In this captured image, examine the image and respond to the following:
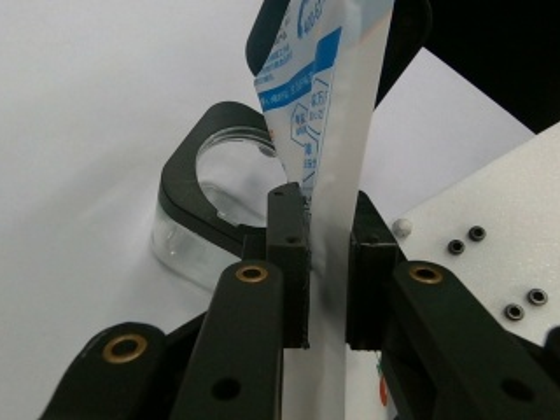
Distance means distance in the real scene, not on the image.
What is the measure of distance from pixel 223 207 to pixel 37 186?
11.3cm

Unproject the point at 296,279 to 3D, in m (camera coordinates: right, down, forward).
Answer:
(0.004, 0.015, 0.082)

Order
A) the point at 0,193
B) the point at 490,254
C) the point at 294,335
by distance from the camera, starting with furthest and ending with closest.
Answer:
1. the point at 0,193
2. the point at 490,254
3. the point at 294,335

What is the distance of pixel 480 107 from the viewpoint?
1.450 ft

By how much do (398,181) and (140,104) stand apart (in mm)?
221

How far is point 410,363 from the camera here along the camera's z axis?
0.241 ft

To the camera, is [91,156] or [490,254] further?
[91,156]

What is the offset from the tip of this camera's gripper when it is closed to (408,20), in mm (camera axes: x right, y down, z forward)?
(47, -85, 53)

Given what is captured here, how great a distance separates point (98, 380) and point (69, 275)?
181 millimetres

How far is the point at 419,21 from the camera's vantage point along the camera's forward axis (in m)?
0.164

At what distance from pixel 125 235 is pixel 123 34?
178 millimetres

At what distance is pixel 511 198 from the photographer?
0.365 ft

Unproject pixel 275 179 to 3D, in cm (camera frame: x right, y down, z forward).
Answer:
(-0.3, -2.3, 29.1)

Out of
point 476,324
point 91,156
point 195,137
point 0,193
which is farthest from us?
point 91,156

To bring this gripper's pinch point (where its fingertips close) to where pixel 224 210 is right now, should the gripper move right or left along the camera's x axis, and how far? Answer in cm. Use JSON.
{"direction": "left", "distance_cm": 4.7}

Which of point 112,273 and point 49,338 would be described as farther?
point 112,273

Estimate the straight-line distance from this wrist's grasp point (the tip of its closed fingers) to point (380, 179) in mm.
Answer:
234

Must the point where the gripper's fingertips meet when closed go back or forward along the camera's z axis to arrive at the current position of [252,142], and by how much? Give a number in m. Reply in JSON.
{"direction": "forward", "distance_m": 0.095}

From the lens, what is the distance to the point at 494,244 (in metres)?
0.109

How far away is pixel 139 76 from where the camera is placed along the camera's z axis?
0.290m

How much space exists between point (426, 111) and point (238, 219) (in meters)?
0.254

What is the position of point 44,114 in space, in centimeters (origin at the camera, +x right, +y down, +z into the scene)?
(-15.6, -6.3, 24.8)

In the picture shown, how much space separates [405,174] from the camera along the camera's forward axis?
0.344 m

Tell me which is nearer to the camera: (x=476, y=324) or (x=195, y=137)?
(x=476, y=324)

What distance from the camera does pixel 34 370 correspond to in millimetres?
184

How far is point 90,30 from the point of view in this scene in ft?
0.966
